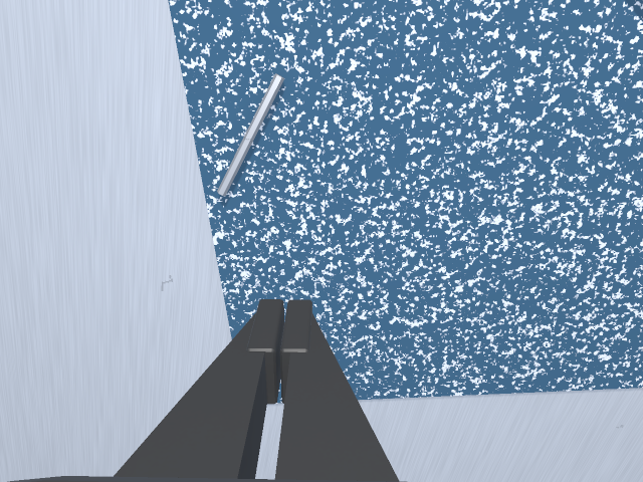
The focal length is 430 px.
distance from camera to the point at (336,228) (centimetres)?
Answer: 15.8 centimetres.
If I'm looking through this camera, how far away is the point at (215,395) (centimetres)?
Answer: 8.5 centimetres.
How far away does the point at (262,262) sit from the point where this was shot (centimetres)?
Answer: 16.4 centimetres.
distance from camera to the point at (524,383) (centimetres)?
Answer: 18.3 centimetres.
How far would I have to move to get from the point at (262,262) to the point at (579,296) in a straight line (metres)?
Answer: 0.123 metres.
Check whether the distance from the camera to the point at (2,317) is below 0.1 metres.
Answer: No.
